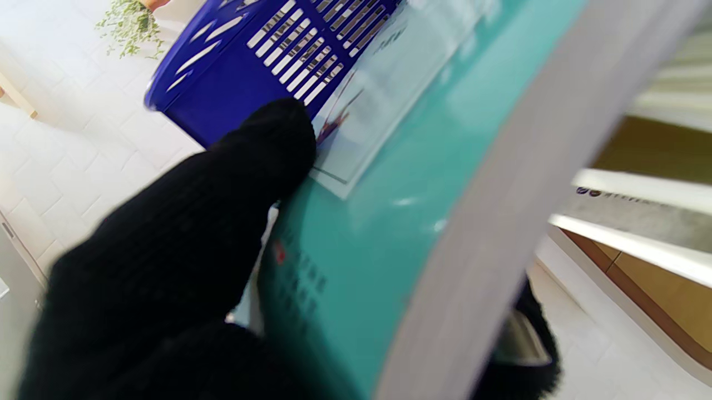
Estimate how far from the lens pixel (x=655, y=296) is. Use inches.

19.7 inches

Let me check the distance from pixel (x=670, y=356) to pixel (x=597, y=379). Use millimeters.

132 millimeters

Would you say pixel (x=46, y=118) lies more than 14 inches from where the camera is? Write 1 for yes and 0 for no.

1

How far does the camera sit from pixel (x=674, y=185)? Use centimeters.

8.3 centimeters

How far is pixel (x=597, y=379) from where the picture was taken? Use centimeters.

48.5 centimeters

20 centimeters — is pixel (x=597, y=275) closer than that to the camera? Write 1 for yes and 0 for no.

0

